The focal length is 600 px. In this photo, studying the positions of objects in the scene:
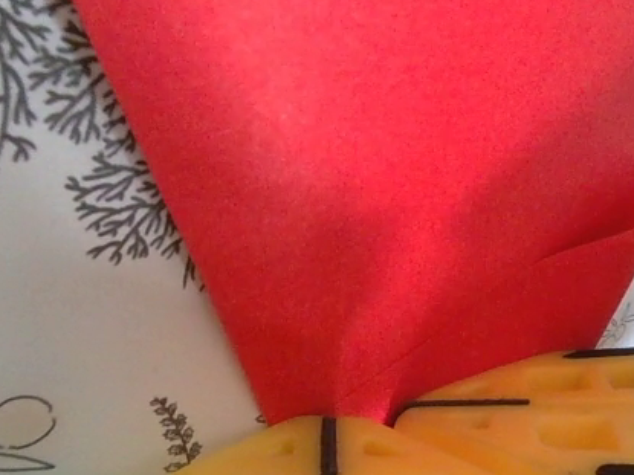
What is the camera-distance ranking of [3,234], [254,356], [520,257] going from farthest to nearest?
1. [520,257]
2. [254,356]
3. [3,234]

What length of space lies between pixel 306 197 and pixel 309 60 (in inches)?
0.65

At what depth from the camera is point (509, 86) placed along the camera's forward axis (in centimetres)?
8.6

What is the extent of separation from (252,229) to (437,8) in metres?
0.036

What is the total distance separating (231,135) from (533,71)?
4.9 centimetres

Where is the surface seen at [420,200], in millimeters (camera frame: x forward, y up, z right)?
(85, 5, 15)

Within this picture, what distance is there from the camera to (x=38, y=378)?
0.065 m

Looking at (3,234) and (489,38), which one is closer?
(3,234)

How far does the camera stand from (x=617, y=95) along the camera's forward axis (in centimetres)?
10.2

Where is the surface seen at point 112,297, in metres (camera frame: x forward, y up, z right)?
(0.066, -0.007, -0.023)

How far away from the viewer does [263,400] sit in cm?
8.4

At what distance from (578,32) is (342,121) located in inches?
1.74

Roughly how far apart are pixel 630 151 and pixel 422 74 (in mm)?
57

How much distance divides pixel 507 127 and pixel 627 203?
1.74 inches

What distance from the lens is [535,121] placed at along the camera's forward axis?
0.092 metres

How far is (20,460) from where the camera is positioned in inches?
2.67

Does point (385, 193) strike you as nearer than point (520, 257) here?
Yes

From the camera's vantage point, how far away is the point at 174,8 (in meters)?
0.056

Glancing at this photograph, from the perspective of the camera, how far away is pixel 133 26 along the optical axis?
55 mm

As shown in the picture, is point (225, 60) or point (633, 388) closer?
point (225, 60)

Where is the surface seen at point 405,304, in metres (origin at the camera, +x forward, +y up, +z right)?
(0.091, -0.010, 0.014)

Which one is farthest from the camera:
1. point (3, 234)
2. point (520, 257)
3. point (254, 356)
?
point (520, 257)

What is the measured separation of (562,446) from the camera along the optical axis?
8.9 centimetres
